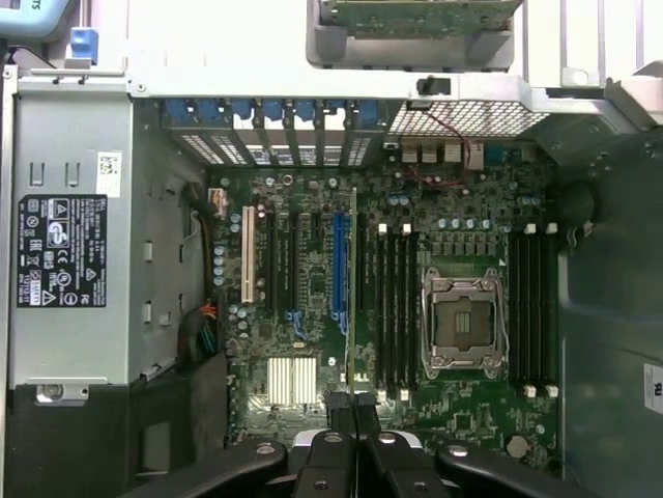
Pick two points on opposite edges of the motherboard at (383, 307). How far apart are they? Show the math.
True size ~ 30.4 cm
Endpoints: (227, 312), (555, 303)
Size in the image = sqrt((555 - 227)**2 + (312 - 303)**2) = 328 px
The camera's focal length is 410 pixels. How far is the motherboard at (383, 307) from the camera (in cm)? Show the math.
Distance = focal length * true size / size in the image = 410 * 30.4 / 328 = 38.0 cm
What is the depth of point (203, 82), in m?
0.229
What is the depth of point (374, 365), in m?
0.376
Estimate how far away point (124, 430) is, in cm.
22.6
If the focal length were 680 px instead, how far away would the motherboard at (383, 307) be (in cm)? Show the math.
Distance = focal length * true size / size in the image = 680 * 30.4 / 328 = 63.0 cm
